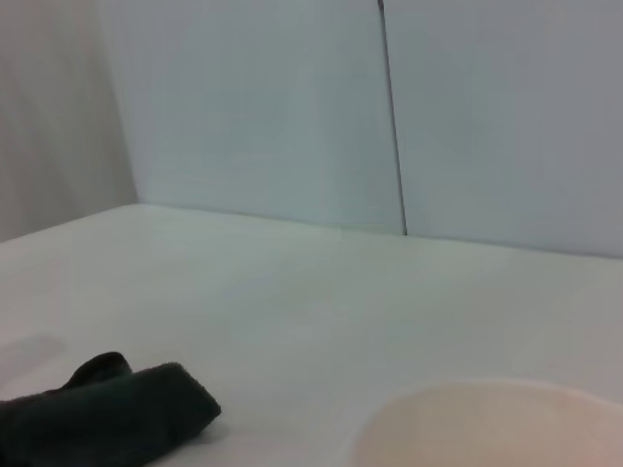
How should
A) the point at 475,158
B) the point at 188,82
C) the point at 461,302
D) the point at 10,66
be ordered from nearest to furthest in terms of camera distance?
the point at 461,302 < the point at 475,158 < the point at 188,82 < the point at 10,66

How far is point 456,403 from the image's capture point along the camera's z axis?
1.066 ft

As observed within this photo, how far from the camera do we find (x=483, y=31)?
482mm

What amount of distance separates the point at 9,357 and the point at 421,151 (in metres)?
0.312

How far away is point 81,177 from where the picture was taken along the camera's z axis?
1.159 meters

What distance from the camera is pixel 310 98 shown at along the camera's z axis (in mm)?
610

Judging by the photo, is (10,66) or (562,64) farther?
(10,66)

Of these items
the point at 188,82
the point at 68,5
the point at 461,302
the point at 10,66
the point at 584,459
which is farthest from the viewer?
the point at 10,66

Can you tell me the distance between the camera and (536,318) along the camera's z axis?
40.7cm

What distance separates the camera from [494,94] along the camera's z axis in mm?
491

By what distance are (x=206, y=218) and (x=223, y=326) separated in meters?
0.287

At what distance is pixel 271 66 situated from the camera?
2.071 ft

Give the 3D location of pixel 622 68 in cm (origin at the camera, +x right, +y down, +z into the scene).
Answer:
(17.9, -9.5, 43.0)

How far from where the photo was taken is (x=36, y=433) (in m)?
0.315

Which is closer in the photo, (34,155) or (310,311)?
(310,311)

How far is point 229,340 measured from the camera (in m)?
0.439

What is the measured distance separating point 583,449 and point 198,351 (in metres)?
0.224

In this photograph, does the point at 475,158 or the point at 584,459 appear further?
the point at 475,158

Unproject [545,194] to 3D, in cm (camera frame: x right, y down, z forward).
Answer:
(15.3, -2.6, 48.8)

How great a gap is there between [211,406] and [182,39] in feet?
1.533

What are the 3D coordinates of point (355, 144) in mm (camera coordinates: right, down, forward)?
(35, -72, 592)

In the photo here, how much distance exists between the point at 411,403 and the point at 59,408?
152 millimetres

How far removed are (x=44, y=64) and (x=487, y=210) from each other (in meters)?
0.841
